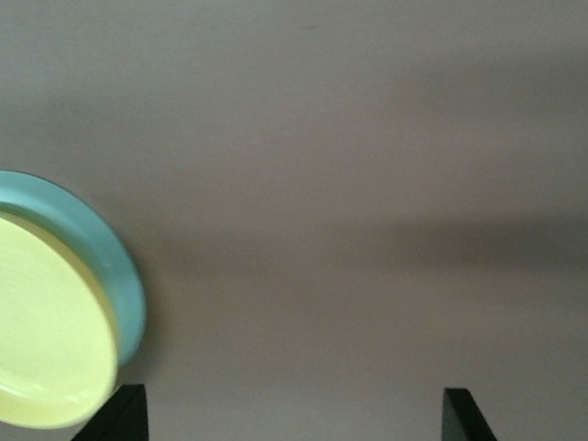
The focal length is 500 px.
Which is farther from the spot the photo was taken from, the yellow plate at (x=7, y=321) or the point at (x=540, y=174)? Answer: the yellow plate at (x=7, y=321)
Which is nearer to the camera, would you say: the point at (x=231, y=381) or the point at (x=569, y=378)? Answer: the point at (x=569, y=378)
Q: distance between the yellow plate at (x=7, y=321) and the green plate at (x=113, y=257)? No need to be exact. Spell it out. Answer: ten centimetres
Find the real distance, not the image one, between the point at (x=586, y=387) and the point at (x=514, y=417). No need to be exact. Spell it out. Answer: five centimetres
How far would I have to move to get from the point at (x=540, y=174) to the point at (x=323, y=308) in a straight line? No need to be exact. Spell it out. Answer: seventeen centimetres
